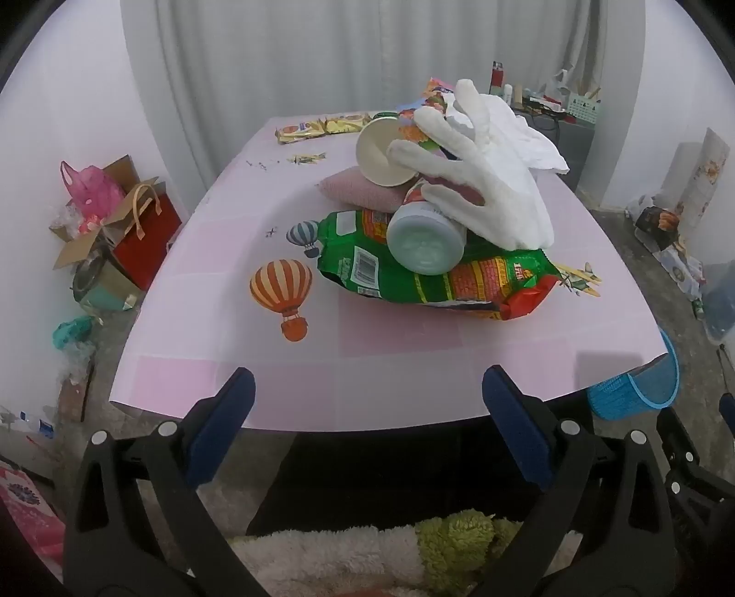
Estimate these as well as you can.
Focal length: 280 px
[request] Could you tell me the width of the pale plastic jar?
[reply] Approximately 66 mm.
[request] How far is the pink table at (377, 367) from me, looking through this camera?
[reply] Approximately 207 mm.
[request] Estimate how far from the lens the white glove is.
[reply] Approximately 195 mm.
